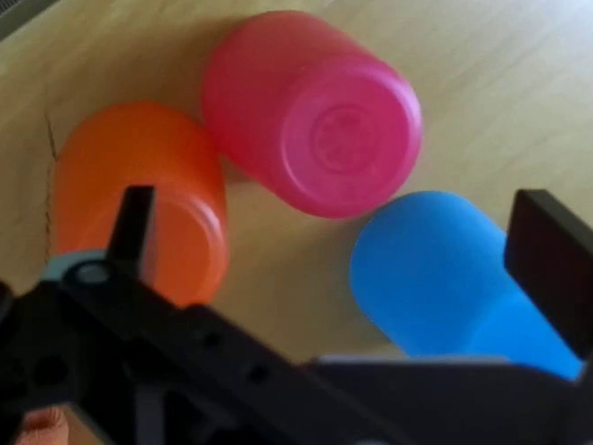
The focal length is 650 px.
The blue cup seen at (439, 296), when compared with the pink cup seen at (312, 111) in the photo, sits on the right.
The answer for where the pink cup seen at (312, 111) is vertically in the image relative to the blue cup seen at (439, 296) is up.
